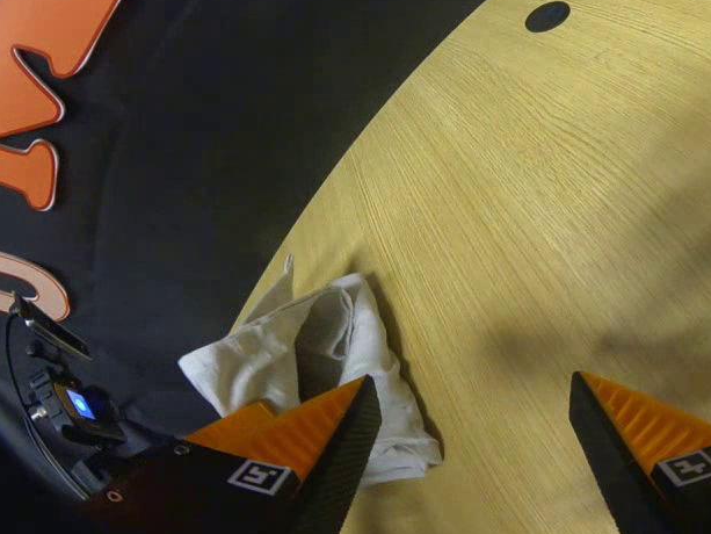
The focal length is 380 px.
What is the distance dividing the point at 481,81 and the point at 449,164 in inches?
4.44

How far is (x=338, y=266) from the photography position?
1.574 ft

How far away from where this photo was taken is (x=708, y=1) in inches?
4.52

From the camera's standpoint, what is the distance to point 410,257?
1.182ft

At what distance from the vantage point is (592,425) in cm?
9.8

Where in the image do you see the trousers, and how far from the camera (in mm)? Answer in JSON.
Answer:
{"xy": [324, 353], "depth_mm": 364}

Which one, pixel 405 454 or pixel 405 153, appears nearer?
pixel 405 454

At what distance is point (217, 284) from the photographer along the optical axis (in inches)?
27.61

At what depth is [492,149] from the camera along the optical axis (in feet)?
0.971

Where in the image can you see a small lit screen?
(80, 406)

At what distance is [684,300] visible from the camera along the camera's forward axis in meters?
0.143

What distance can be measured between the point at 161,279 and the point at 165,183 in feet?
0.807

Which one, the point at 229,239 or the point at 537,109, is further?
the point at 229,239

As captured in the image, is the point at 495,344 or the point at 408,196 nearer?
the point at 495,344

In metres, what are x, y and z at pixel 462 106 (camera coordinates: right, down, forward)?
(0.105, -0.193, 0.345)

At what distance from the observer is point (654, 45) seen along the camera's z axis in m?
0.166

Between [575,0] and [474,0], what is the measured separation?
0.561ft

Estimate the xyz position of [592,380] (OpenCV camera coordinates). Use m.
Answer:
(0.088, 0.055, 0.118)

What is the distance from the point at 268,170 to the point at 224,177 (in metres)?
0.068
